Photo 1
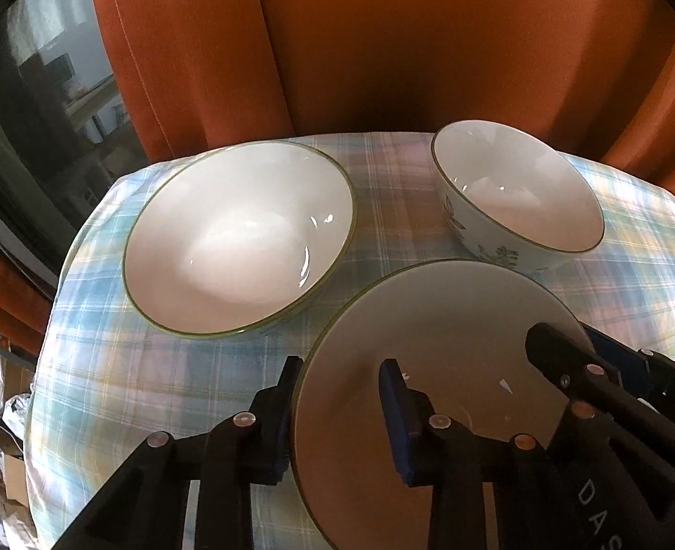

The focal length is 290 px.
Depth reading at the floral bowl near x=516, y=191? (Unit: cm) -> 19.6
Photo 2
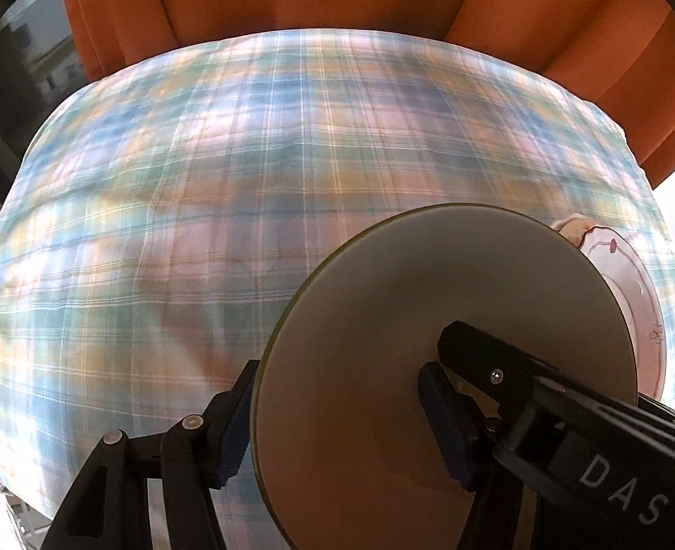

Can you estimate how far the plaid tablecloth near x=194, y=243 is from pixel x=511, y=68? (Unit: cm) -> 55.2
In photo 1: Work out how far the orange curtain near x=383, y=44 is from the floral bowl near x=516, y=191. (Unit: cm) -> 17.7
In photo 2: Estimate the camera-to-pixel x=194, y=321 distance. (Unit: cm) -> 16.2
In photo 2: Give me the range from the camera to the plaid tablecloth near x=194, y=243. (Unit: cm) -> 18.2
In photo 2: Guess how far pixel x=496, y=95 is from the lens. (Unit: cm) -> 31.1
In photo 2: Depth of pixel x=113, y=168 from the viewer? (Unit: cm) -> 20.5
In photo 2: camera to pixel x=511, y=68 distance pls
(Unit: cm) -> 34.5
